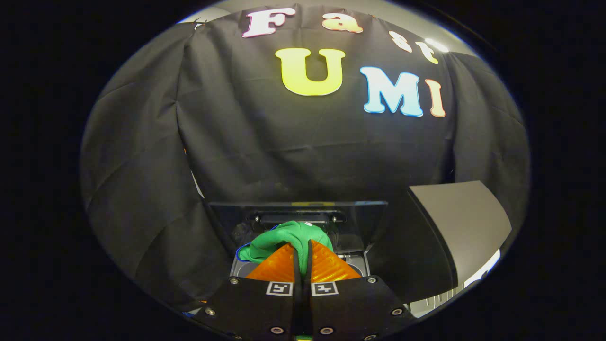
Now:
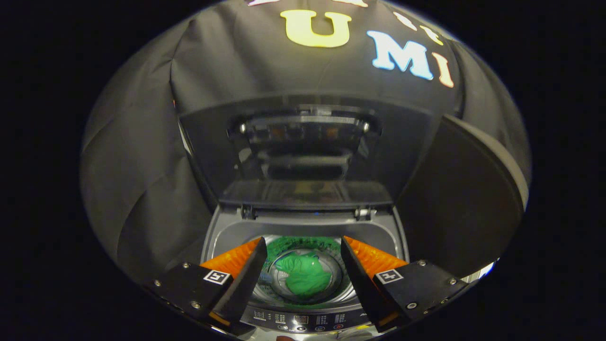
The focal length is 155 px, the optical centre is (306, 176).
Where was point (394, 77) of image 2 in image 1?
[384, 120]
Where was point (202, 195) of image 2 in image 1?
[215, 232]
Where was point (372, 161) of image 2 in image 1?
[342, 230]
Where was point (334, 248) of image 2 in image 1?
hidden
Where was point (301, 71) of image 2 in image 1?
[297, 126]
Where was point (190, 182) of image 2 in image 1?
[205, 221]
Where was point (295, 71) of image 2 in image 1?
[291, 126]
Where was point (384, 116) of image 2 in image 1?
[347, 207]
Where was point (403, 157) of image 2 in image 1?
[366, 225]
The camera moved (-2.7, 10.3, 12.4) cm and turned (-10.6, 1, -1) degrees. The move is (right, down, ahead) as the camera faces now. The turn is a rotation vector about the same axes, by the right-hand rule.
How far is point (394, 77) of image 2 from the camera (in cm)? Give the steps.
Match in image 1: (384, 120)
Lens distortion: too large to triangulate
Depth by eye: about 49.7 cm
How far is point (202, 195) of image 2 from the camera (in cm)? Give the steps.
Match in image 1: (215, 232)
Lens distortion: too large to triangulate
Depth by eye: about 59.1 cm
